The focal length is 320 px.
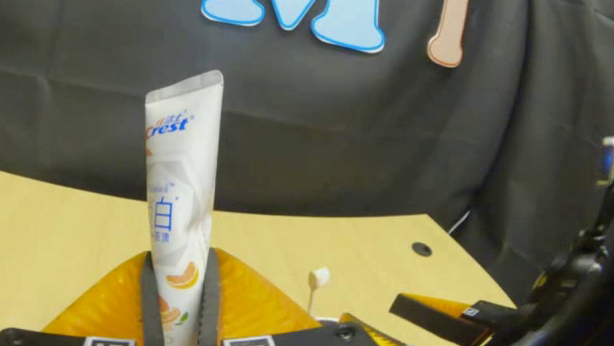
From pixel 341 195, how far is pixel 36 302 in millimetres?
754

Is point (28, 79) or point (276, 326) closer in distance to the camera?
point (276, 326)

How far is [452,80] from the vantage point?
853 millimetres

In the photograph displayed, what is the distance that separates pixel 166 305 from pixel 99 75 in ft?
2.139

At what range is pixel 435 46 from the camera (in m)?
0.760

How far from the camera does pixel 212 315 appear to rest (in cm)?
9.2

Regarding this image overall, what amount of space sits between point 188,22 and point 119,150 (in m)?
0.371

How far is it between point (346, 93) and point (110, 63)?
0.553m

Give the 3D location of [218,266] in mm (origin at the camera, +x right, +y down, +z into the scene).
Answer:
(-32, 44, 122)

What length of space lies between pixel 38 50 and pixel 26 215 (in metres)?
0.422

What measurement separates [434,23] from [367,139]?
0.403 metres

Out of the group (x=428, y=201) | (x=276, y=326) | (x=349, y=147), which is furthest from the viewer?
(x=428, y=201)

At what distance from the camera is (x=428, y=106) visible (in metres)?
0.856

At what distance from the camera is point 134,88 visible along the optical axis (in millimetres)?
586

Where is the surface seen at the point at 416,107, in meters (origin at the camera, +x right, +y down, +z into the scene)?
(0.316, -0.180, 0.839)

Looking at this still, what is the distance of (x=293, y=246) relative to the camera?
595mm

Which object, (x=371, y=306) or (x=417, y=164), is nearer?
(x=371, y=306)

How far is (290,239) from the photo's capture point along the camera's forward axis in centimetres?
61.3

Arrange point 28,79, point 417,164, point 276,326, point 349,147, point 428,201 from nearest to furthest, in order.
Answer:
1. point 276,326
2. point 28,79
3. point 349,147
4. point 417,164
5. point 428,201

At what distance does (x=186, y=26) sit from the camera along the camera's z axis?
57.2cm

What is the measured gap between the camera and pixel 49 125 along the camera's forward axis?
21.02 inches

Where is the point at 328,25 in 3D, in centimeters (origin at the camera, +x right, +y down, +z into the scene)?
(7.2, -36.3, 65.4)

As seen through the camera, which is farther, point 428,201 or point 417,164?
point 428,201
